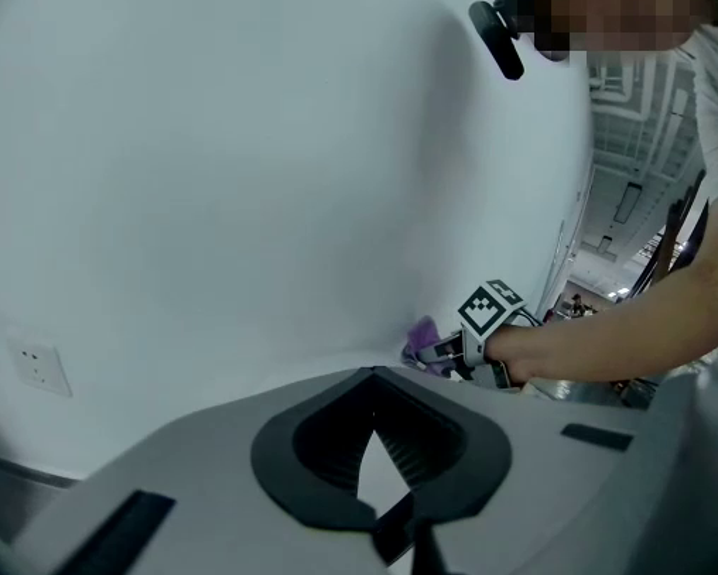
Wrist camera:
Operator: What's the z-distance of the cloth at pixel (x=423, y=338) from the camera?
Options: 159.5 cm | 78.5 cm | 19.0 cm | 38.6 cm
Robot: 38.6 cm
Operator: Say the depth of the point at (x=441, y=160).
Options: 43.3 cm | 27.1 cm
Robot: 27.1 cm
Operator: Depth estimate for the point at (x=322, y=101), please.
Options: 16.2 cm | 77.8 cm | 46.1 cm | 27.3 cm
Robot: 16.2 cm
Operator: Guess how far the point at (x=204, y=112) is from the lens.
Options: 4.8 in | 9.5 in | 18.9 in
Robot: 4.8 in
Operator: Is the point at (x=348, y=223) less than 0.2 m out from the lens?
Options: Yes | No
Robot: No
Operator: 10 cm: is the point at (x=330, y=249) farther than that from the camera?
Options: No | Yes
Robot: Yes
